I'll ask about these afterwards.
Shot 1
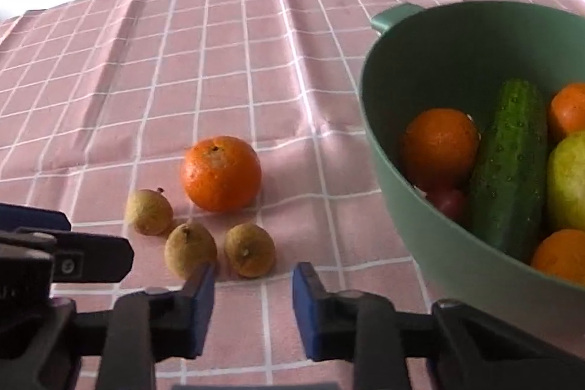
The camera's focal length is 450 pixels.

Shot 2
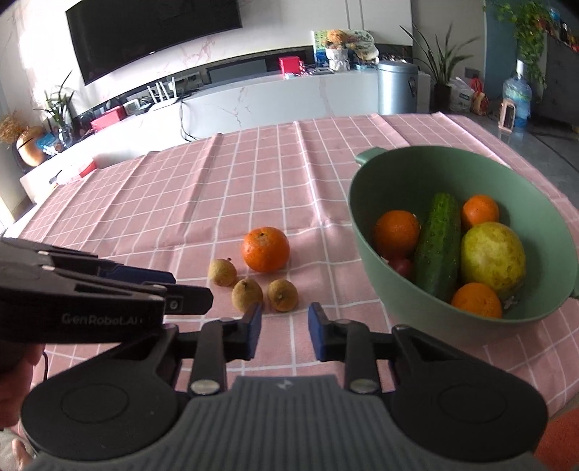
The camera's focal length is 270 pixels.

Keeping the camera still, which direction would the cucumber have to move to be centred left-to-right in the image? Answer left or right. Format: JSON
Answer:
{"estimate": "left"}
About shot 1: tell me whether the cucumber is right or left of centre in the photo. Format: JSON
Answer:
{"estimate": "right"}
